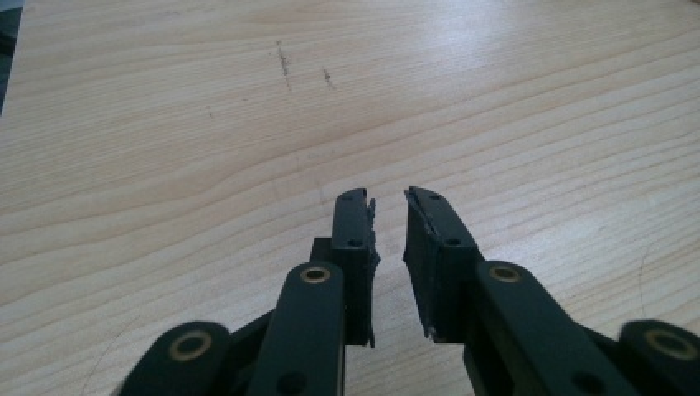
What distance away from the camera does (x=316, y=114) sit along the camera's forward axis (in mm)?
177

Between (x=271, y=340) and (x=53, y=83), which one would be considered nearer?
(x=271, y=340)

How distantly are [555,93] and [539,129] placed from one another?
27 millimetres

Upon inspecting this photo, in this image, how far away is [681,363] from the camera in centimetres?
5.1

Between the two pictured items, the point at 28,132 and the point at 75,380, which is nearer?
the point at 75,380

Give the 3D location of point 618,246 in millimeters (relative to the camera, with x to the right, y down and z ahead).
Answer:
(107, 20, 140)

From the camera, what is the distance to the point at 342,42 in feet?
0.664

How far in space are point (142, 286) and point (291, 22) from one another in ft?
0.540

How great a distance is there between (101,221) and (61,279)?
0.026 m

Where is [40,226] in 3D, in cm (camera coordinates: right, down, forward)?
(-13.2, 1.3, 15.2)

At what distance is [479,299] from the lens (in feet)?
0.225

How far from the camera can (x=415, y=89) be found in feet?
0.601

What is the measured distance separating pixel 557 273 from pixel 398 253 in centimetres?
6.0

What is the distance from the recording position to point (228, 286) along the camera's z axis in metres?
0.137

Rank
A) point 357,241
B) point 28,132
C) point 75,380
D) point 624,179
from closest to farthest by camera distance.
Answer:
point 357,241
point 75,380
point 624,179
point 28,132

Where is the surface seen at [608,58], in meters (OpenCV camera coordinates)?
(0.140, -0.075, 0.191)

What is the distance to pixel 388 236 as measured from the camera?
0.475ft

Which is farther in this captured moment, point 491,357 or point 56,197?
point 56,197

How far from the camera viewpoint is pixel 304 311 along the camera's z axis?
63 mm

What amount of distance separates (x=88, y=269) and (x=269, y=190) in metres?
0.078

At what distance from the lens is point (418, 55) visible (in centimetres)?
19.6

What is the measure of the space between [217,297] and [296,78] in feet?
0.385

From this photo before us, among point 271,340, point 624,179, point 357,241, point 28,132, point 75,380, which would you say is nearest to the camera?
point 271,340
